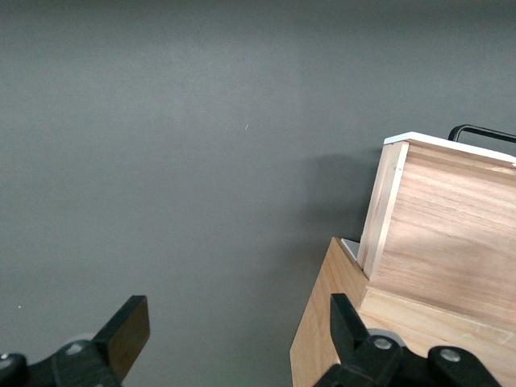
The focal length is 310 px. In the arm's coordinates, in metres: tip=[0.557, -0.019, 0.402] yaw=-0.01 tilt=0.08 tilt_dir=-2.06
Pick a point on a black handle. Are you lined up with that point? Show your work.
Black handle: at (486, 132)
Going straight down, the gripper lands at: (263, 194)
Error right in the image ≈ 0.311 m
Error up in the image ≈ 0.099 m
Image right, in the arm's axes = (cos(yaw), sin(yaw)) = (cos(-0.01), sin(-0.01)) = (1.000, -0.010)
Image up, in the arm's axes = (-sin(yaw), cos(yaw)) = (0.010, 1.000)
Move = error right × image right + error up × image up = 0.311 × (1.000, -0.010) + 0.099 × (0.010, 1.000) = (0.312, 0.096) m
Goal = tip + move = (0.557, -0.019) + (0.312, 0.096) = (0.869, 0.077) m
Distance to move = √(0.312² + 0.096²) = 0.326 m
Lined up (within 0.02 m)? 0.326 ≥ 0.02, so no
